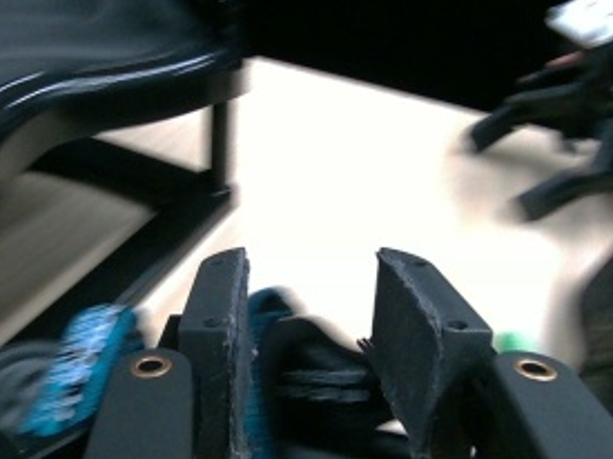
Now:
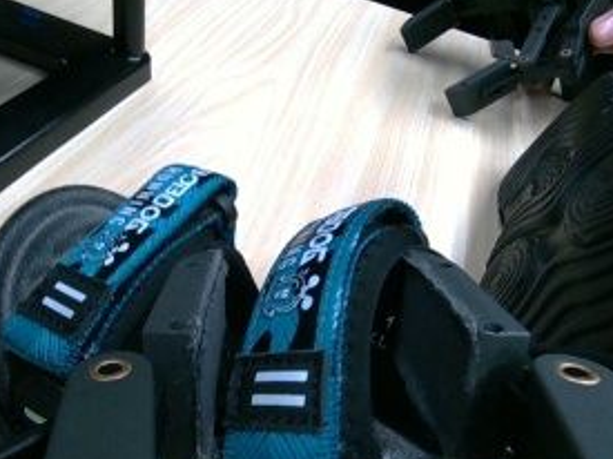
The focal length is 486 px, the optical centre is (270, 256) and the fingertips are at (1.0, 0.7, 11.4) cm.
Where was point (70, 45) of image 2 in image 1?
[167, 180]
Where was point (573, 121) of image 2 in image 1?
out of view
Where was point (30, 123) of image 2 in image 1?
[139, 266]
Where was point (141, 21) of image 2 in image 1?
[229, 150]
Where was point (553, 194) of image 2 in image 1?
out of view
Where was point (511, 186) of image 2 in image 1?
[591, 303]
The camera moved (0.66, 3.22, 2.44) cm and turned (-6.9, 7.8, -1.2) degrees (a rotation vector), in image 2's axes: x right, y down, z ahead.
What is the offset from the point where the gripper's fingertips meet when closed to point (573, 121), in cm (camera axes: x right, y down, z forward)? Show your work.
Match in image 1: out of view, so can't triangulate
Depth ≈ 22.3 cm
Right of the camera ≈ 14.1 cm
Down from the camera ≈ -6.3 cm
Offset = (right, down, depth) - fingertips = (14.1, -6.3, 22.3) - (1.0, 0.7, 11.4) = (13.1, -7.0, 10.9) cm
Between the fingers? no
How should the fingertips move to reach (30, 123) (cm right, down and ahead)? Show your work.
Match in image 1: (139, 266)
Lens distortion: small
With the camera's turn undone = (139, 266) rotated by (6.9, -7.8, 1.2) degrees = (64, 203)
Shift in y = 203 - 123 = 80 px
Pixels from centre = 203 - 256 = -53 px
Depth = (focal length × move down - pixels from centre × move ahead) / shift = (486 × 3.22 - (-53) × 2.44) / 80 = (1564.92 - (-129.32)) / 80 = 1694.24 / 80 = 21.2 cm
Right of the camera = (x - centre x) × depth / focal length = (30 - 270) × 21.2 / 486 = -10.5 cm
Down from the camera = (y - centre y) × depth / focal length = (123 - 256) × 21.2 / 486 = -5.8 cm
Offset = (right, down, depth) - fingertips = (-10.5, -5.8, 21.2) - (1.0, 0.7, 11.4) = (-11.5, -6.5, 9.8) cm
Between the fingers? no
